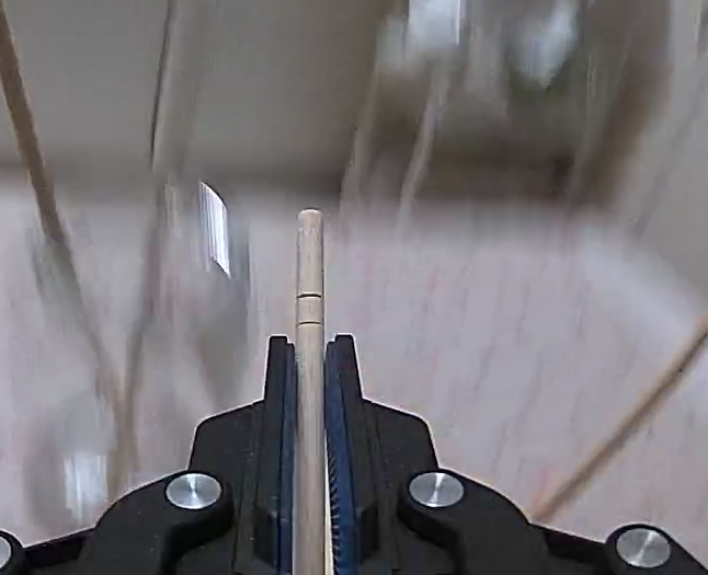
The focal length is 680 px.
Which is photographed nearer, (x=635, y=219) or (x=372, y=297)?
(x=372, y=297)

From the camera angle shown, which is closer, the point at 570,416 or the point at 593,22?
the point at 570,416

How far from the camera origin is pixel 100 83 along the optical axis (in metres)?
1.016

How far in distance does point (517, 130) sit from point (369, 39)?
30.1 centimetres

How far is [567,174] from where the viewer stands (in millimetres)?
1218

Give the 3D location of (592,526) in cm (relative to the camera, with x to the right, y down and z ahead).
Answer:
(12.3, 12.6, 31.9)

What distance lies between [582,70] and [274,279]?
796mm

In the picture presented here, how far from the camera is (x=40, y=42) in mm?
937

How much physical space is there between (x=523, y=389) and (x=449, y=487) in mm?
318

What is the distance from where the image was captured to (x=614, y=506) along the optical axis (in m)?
0.332

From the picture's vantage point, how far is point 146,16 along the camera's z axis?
968mm

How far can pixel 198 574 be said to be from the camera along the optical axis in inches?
2.95

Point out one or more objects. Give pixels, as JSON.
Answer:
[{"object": "wooden chopstick", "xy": [307, 286]}, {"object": "blurred clear holder", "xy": [129, 352]}]

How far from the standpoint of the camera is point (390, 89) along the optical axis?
3.365ft

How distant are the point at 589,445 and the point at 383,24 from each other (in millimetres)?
907

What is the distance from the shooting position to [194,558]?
77mm

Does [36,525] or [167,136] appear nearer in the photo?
[36,525]

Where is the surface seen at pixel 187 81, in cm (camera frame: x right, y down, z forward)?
(-27.5, -33.9, 106.0)
